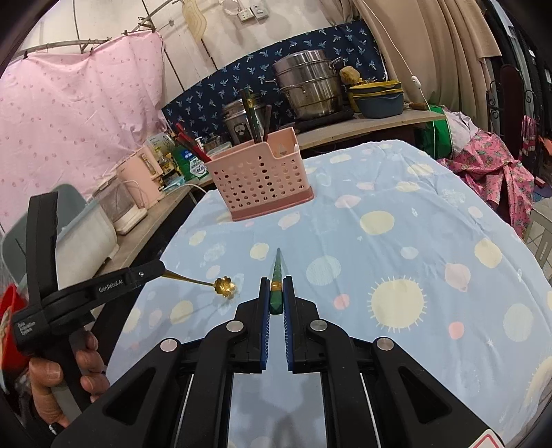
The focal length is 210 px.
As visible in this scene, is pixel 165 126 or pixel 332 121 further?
pixel 165 126

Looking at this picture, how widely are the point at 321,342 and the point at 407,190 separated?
35.9 cm

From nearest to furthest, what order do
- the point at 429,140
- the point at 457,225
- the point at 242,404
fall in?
the point at 242,404 → the point at 457,225 → the point at 429,140

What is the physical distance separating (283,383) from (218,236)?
32.5 centimetres

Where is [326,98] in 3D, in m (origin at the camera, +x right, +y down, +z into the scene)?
(0.216, -0.586, 0.788)

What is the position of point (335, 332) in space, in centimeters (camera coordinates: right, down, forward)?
(2.2, 3.8, 7.2)

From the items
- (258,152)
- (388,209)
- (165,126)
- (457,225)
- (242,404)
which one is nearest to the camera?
(242,404)

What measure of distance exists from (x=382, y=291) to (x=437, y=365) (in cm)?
10.9

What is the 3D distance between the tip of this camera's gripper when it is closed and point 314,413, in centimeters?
13.0

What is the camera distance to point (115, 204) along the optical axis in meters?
0.760

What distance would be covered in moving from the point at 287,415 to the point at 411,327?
0.146 metres

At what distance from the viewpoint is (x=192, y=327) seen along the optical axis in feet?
0.884

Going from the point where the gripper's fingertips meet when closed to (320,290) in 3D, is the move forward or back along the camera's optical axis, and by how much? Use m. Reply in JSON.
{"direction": "forward", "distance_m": 0.120}

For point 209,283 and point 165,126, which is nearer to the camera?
point 209,283

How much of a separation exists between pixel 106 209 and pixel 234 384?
3.055ft

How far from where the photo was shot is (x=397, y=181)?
365mm

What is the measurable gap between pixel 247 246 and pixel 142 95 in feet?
4.239

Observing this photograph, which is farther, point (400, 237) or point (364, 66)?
point (364, 66)

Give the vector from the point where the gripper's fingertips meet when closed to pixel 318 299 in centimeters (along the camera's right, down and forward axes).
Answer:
(4.8, 4.4, 11.1)

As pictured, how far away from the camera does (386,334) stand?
174mm

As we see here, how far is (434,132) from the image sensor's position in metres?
0.675

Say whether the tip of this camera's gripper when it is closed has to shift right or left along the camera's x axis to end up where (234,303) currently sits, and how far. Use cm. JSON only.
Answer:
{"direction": "left", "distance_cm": 6.2}

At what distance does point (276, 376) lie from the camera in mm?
181

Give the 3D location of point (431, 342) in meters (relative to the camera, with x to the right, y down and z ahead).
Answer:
(0.146, 0.106, 0.144)

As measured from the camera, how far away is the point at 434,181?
317mm

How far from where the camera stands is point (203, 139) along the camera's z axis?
130.4cm

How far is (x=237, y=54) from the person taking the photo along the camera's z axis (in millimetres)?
1015
